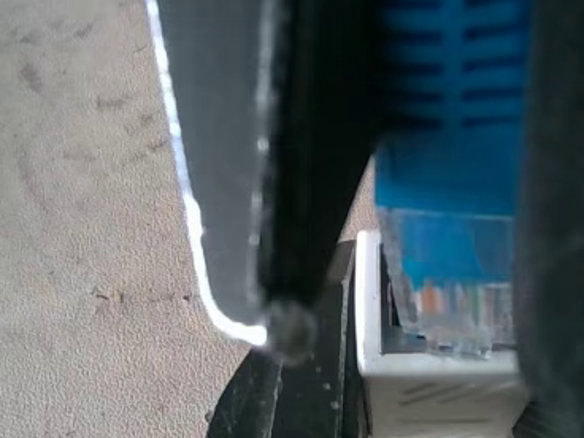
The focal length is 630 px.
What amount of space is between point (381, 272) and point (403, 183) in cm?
2.3

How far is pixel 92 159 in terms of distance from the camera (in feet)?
0.43

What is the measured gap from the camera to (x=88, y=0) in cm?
15.1

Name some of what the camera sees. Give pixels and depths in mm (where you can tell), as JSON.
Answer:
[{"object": "white coupler", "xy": [437, 391], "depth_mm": 74}, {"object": "blue cable", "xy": [449, 81]}]

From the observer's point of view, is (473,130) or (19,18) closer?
(473,130)

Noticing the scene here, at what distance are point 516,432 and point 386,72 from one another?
5.7 cm

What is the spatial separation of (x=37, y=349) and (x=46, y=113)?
0.167ft

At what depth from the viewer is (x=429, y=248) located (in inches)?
2.32

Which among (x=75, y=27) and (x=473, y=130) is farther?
(x=75, y=27)

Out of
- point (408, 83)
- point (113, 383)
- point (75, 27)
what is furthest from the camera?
point (75, 27)

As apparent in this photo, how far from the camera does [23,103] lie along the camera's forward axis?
140 millimetres

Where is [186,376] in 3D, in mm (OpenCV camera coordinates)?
(-17, 27, 108)

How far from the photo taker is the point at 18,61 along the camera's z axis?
0.477 feet

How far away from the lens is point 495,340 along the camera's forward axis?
6.6 cm

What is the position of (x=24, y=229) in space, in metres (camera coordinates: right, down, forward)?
(-0.051, 0.002, 0.127)

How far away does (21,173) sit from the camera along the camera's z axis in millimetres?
132

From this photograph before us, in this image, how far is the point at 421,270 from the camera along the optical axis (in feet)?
0.20

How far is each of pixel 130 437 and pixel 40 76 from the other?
8.1 centimetres
